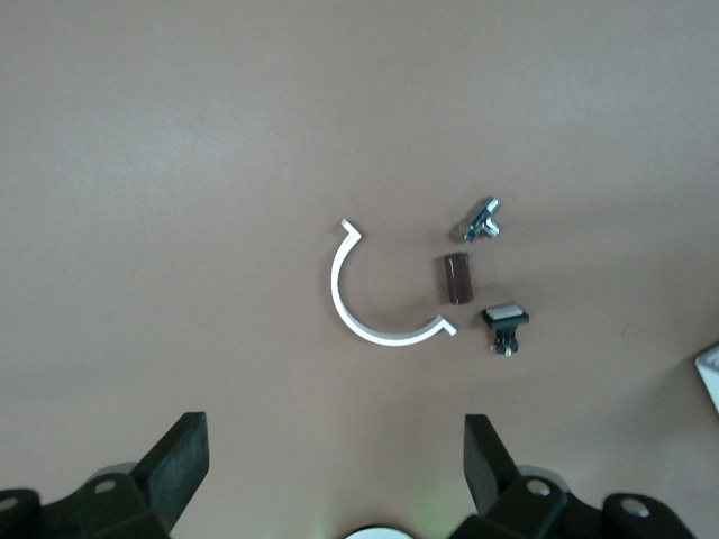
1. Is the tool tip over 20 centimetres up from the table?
Yes.
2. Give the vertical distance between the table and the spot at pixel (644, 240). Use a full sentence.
Relative to the table, the height of the spot at pixel (644, 240) is 0.0 centimetres.
